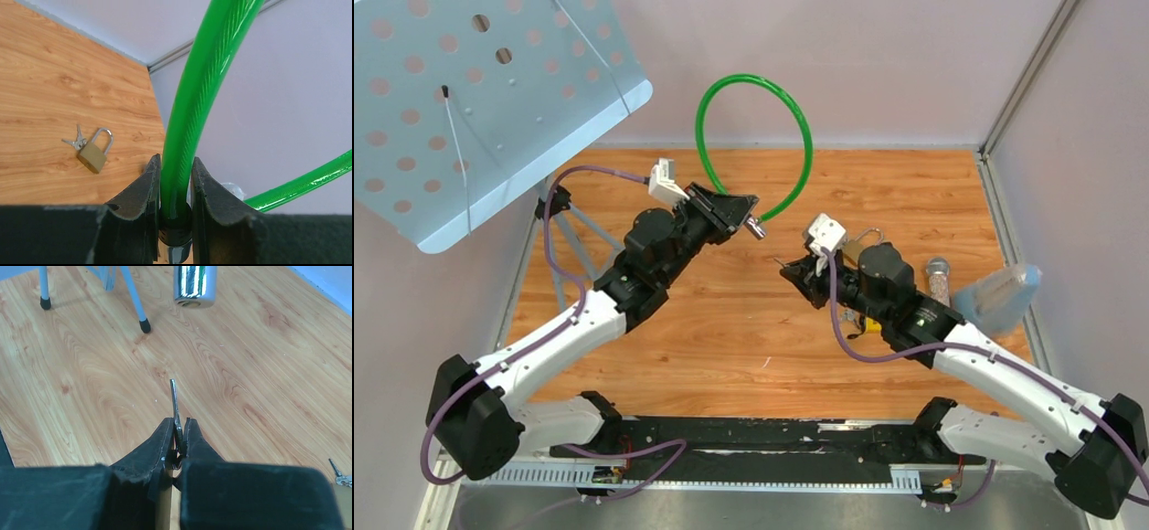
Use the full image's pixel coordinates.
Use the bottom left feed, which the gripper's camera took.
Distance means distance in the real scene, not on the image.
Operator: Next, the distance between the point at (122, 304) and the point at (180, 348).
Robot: 0.173 metres
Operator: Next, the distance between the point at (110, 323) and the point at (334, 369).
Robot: 0.456 metres
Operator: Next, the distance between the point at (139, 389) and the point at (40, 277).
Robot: 0.283 metres
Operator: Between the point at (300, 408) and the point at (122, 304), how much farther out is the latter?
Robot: 0.109 metres
